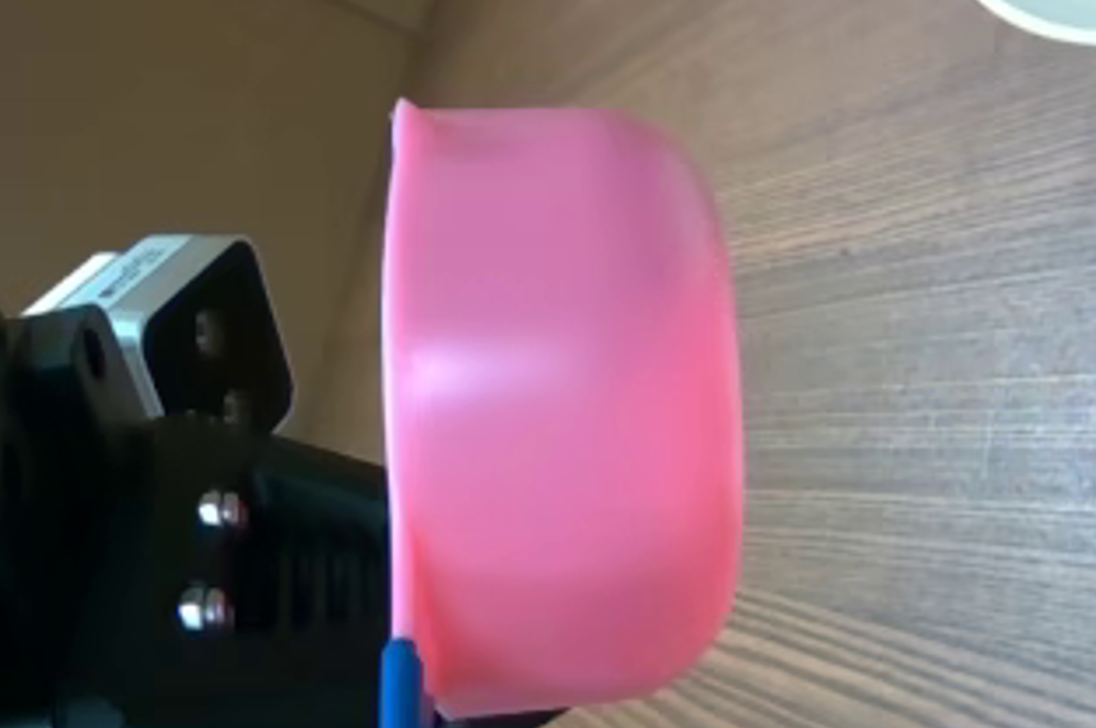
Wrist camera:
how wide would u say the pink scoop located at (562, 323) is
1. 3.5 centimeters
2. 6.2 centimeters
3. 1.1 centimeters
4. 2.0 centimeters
1. 3.5 centimeters

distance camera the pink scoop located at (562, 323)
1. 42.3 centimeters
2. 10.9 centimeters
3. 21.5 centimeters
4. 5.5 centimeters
2. 10.9 centimeters

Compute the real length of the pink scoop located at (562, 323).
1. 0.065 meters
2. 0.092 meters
1. 0.065 meters

